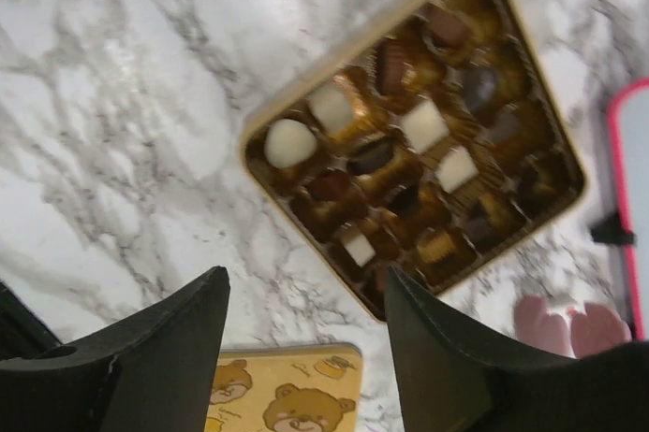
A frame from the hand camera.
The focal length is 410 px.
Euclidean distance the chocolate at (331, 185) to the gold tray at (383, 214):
47 mm
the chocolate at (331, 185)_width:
28 mm
